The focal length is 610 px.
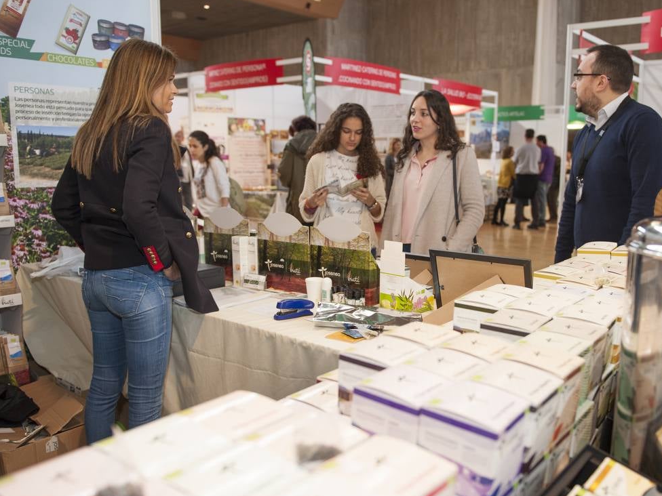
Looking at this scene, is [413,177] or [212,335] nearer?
[212,335]

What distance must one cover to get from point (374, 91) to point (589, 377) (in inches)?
349

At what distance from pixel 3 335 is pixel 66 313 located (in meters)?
0.34

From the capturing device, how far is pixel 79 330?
9.50 feet

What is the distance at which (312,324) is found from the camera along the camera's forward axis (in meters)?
2.09

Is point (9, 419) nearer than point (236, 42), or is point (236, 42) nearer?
point (9, 419)

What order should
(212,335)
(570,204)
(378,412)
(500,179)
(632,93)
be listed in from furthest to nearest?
(500,179), (632,93), (570,204), (212,335), (378,412)

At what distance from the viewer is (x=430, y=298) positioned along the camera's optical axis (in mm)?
2149

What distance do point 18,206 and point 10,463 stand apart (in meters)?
1.34

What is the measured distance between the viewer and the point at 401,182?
289 cm

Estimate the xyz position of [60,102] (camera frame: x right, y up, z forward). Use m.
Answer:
(-1.44, 0.77, 3.34)

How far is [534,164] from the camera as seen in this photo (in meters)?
10.8

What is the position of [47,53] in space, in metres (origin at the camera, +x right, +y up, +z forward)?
(-1.47, 1.01, 3.28)

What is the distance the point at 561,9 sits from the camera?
13.1 m

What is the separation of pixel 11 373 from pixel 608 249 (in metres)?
2.73

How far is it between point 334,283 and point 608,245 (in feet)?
3.45

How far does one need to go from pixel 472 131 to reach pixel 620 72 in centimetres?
927

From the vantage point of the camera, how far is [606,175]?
2497 mm

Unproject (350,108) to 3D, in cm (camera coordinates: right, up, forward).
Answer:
(10, 71, 310)

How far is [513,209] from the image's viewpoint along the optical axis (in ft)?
49.8

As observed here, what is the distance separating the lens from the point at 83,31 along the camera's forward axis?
134 inches

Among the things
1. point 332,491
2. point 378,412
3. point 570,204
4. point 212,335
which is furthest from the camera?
point 570,204

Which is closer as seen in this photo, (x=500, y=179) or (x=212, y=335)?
(x=212, y=335)
